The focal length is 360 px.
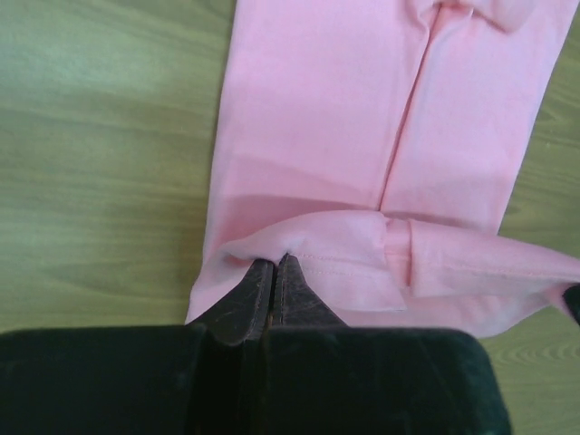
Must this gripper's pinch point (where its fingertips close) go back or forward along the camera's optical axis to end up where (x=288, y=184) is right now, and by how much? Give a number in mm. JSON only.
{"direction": "forward", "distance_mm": 60}

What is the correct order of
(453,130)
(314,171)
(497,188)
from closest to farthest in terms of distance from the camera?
(314,171)
(453,130)
(497,188)

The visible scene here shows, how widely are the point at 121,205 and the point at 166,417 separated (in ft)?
0.578

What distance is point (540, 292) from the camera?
195 millimetres

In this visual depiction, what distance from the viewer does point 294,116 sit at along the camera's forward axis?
0.201 m

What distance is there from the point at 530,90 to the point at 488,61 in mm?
45

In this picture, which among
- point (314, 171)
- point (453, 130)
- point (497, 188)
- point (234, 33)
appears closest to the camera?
point (234, 33)

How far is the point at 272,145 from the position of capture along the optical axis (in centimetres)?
20.1

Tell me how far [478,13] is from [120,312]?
0.906 ft

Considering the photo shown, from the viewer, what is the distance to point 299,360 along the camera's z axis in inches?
1.26

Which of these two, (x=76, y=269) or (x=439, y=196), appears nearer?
(x=76, y=269)

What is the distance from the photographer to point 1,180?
16.5 centimetres

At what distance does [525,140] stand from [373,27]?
0.486ft

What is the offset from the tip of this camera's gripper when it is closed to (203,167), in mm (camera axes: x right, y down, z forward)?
(-43, -46, 44)

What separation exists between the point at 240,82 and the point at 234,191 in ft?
0.192

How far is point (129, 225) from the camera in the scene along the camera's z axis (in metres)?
0.189

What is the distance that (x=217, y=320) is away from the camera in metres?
0.080

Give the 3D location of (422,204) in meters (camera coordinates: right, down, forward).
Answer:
(0.090, -0.013, 0.244)

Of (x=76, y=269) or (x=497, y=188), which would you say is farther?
(x=497, y=188)

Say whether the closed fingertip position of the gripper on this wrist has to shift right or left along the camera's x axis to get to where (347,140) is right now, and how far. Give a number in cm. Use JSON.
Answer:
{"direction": "right", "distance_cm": 3.9}

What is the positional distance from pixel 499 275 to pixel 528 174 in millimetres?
124

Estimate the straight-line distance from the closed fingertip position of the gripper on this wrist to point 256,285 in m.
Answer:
0.045

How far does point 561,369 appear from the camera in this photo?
36.8 centimetres

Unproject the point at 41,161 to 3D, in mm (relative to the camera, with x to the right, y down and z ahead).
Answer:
(-120, -29, 168)

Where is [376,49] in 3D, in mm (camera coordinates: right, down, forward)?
(49, -101, 205)

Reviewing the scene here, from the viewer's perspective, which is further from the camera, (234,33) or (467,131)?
(467,131)

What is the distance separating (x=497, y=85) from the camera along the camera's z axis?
0.239 m
